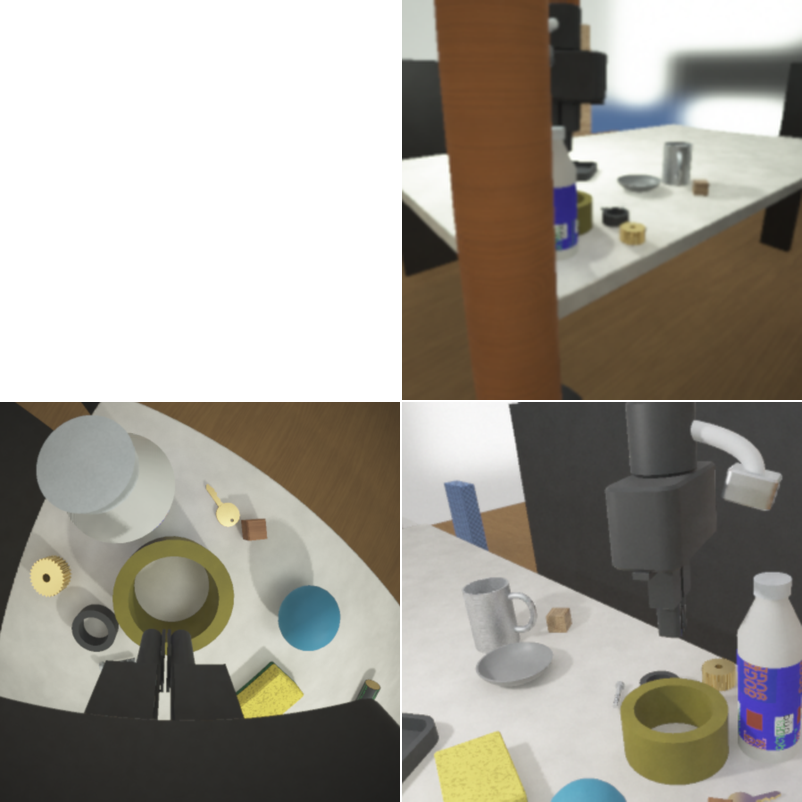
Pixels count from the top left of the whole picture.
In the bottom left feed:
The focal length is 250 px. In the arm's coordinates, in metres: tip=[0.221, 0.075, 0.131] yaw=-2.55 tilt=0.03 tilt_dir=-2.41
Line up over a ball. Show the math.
Ball: at (309, 618)
Going straight down, the gripper lands at: (164, 585)
Gap right in the image ~ 0.130 m
Gap up in the image ~ -0.011 m
Image right, in the arm's axes = (cos(yaw), sin(yaw)) = (cos(-2.55), sin(-2.55)) = (-0.830, -0.558)
Image up, in the arm's axes = (-sin(yaw), cos(yaw)) = (0.558, -0.830)
Move = gap right * image right + gap up * image up = 0.130 * (-0.830, -0.558) + (-0.011) * (0.558, -0.830) = (-0.114, -0.063) m
New position = tip + move = (0.221, 0.075) + (-0.114, -0.063) = (0.107, 0.012) m
Distance to move = sqrt((-0.114)**2 + (-0.063)**2) = 0.130 m
Lined up before moving (within 0.02 m)? 0.130 >= 0.02, so no
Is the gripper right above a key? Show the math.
Key: at (224, 509)
Going straight down, the gripper lands at: (164, 585)
Gap right in the image ~ 0.055 m
Gap up in the image ~ 0.079 m
Image right, in the arm's axes = (cos(yaw), sin(yaw)) = (cos(-2.55), sin(-2.55)) = (-0.830, -0.558)
Image up, in the arm's axes = (-sin(yaw), cos(yaw)) = (0.558, -0.830)
Move = gap right * image right + gap up * image up = 0.055 * (-0.830, -0.558) + 0.079 * (0.558, -0.830) = (-0.002, -0.096) m
New position = tip + move = (0.221, 0.075) + (-0.002, -0.096) = (0.219, -0.021) m
Distance to move = sqrt((-0.002)**2 + (-0.096)**2) = 0.096 m
Lined up (within 0.02 m)? 0.096 >= 0.02, so no
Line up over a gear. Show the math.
Gear: at (56, 573)
Going straight down, the gripper lands at: (164, 585)
Gap right in the image ~ -0.105 m
Gap up in the image ~ 0.015 m
Image right, in the arm's axes = (cos(yaw), sin(yaw)) = (cos(-2.55), sin(-2.55)) = (-0.830, -0.558)
Image up, in the arm's axes = (-sin(yaw), cos(yaw)) = (0.558, -0.830)
Move = gap right * image right + gap up * image up = -0.105 * (-0.830, -0.558) + 0.015 * (0.558, -0.830) = (0.096, 0.046) m
New position = tip + move = (0.221, 0.075) + (0.096, 0.046) = (0.317, 0.121) m
Distance to move = sqrt(0.096**2 + 0.046**2) = 0.106 m
Lined up before moving (within 0.02 m)? 0.106 >= 0.02, so no
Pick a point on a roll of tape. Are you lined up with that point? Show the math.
Roll of tape: at (196, 623)
Going straight down, the gripper lands at: (164, 585)
Gap right in the image ~ 0.031 m
Gap up in the image ~ -0.031 m
Image right, in the arm's axes = (cos(yaw), sin(yaw)) = (cos(-2.55), sin(-2.55)) = (-0.830, -0.558)
Image up, in the arm's axes = (-sin(yaw), cos(yaw)) = (0.558, -0.830)
Move = gap right * image right + gap up * image up = 0.031 * (-0.830, -0.558) + (-0.031) * (0.558, -0.830) = (-0.043, 0.008) m
New position = tip + move = (0.221, 0.075) + (-0.043, 0.008) = (0.178, 0.083) m
Distance to move = sqrt((-0.043)**2 + 0.008**2) = 0.044 m
Lined up (within 0.02 m)? 0.044 >= 0.02, so no
